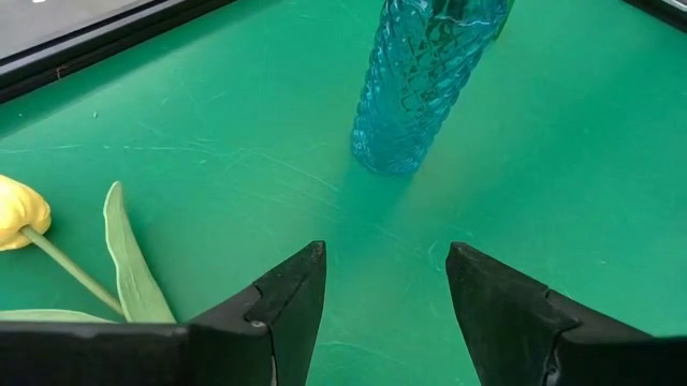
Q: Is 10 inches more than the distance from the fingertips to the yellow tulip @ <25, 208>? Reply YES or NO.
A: YES
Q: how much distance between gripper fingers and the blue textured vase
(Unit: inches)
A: Around 3.9 inches to the blue textured vase.
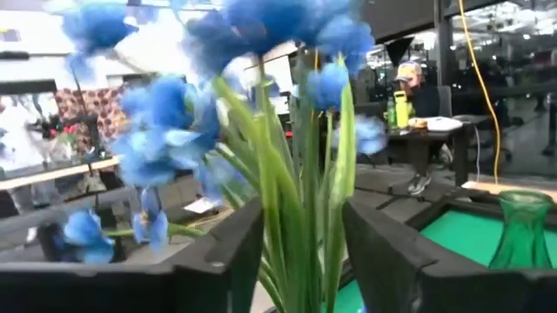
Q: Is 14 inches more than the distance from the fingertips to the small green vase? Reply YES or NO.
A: YES
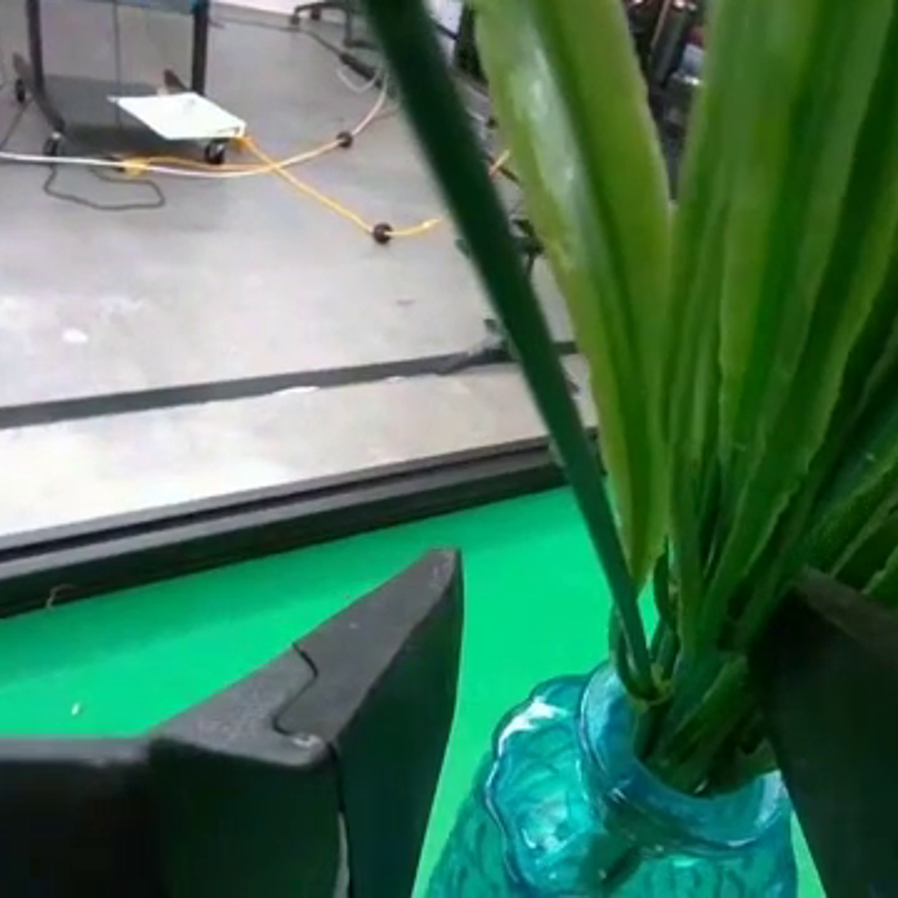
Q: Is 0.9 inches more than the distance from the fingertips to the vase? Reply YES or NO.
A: NO
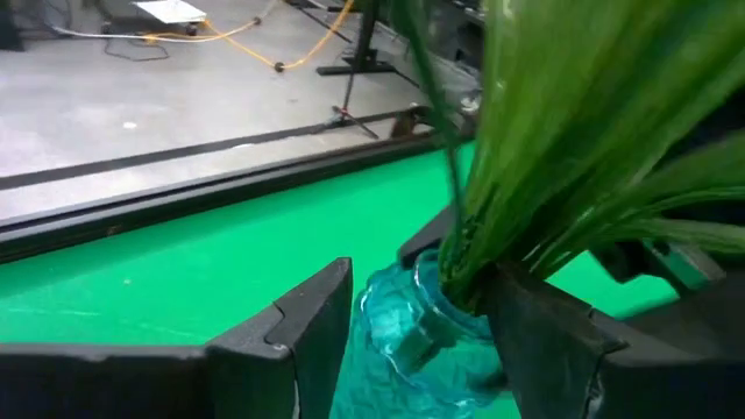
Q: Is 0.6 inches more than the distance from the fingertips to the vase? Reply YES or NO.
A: NO
